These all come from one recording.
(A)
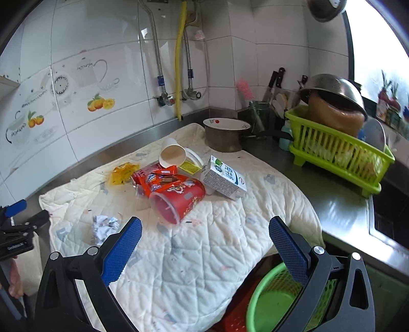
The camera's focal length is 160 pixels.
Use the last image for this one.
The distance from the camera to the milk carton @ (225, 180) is 346 mm.
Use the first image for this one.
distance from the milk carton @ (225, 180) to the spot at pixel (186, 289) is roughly 238 mm
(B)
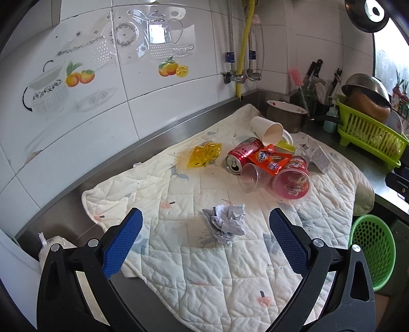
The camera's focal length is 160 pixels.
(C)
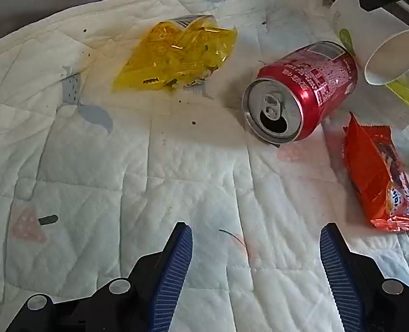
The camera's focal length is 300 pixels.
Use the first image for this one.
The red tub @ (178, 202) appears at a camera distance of 310 mm.
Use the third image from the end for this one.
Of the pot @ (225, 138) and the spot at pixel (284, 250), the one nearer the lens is the spot at pixel (284, 250).
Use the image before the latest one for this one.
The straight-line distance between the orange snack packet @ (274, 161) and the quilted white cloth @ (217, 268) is 264 mm.
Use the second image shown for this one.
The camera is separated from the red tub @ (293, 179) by 372 mm.
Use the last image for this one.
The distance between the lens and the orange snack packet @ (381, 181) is 200 mm.
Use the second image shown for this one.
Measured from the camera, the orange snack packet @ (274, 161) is 348 mm away.
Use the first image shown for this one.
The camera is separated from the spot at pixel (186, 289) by 219 mm.
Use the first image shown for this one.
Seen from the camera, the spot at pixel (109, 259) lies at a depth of 65 mm.
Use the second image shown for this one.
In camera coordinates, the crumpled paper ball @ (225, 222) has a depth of 252 mm.
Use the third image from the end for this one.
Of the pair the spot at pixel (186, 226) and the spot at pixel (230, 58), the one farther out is the spot at pixel (230, 58).
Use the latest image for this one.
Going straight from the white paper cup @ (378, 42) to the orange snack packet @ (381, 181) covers 117 mm.
